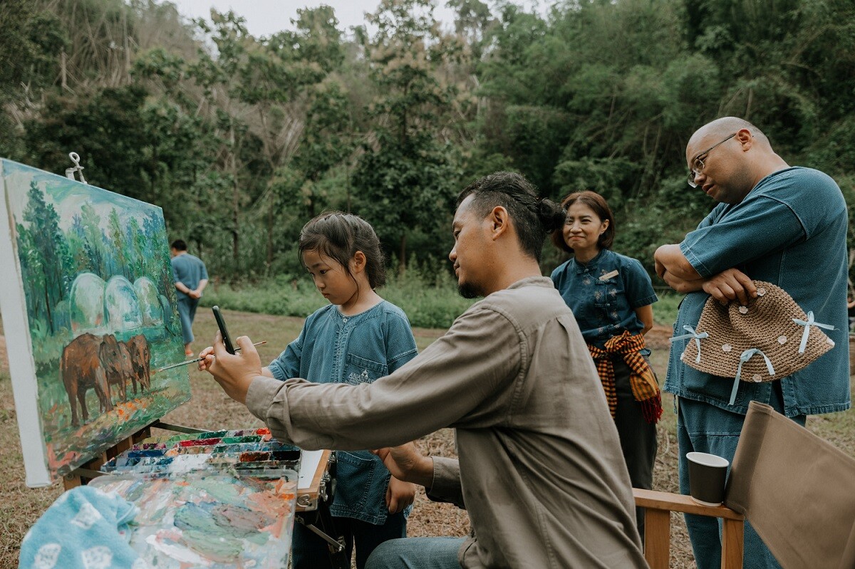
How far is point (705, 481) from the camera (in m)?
1.642
